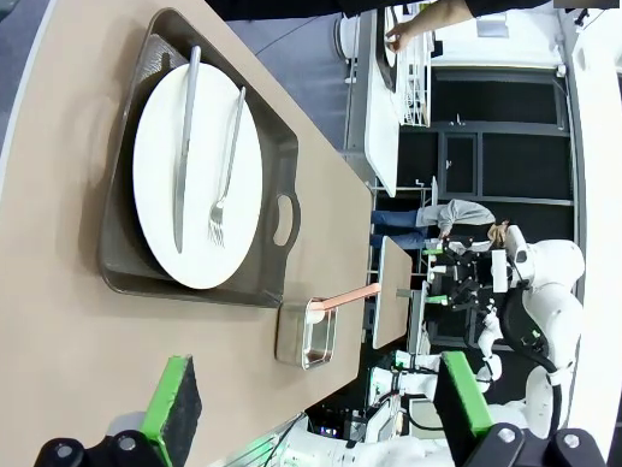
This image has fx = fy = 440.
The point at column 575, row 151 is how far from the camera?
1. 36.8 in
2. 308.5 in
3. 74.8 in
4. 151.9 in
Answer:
4
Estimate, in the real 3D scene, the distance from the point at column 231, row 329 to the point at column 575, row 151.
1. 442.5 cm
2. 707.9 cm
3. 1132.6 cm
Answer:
1
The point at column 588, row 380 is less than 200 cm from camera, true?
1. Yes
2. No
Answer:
2
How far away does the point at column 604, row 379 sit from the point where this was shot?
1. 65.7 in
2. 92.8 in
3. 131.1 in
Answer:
3
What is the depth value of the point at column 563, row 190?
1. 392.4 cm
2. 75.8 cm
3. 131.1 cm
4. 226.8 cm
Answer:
1
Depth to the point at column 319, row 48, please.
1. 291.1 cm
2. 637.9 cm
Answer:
1
